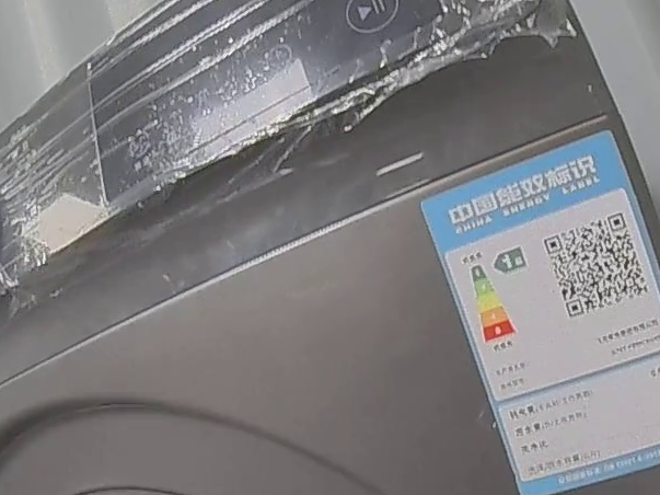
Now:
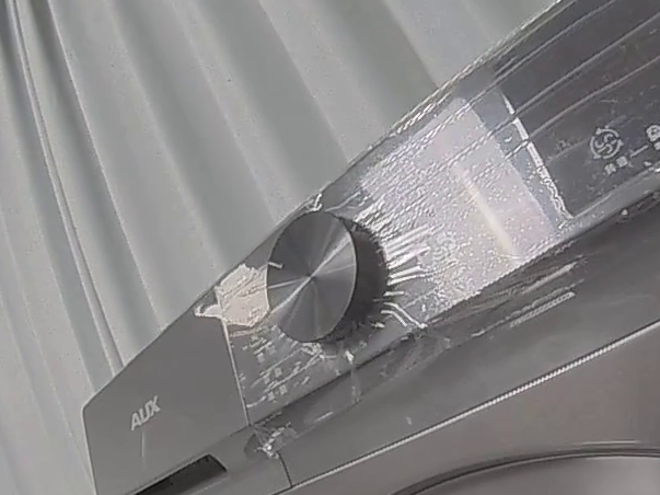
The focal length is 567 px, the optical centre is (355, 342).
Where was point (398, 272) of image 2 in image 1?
[5, 234]
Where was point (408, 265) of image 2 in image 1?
[12, 229]
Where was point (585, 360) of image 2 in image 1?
[121, 327]
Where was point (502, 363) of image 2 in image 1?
[68, 321]
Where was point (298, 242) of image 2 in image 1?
out of view
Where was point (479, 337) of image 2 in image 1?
[54, 298]
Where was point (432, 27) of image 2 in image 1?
out of view
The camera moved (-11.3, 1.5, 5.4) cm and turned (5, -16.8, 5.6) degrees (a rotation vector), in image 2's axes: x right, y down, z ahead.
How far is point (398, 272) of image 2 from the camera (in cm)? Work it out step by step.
In image 1: (5, 234)
Lens distortion: too large to triangulate
Estimated depth ~ 23.7 cm
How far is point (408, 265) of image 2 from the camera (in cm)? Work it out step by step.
In image 1: (12, 229)
Lens distortion: too large to triangulate
Estimated depth ~ 23.4 cm
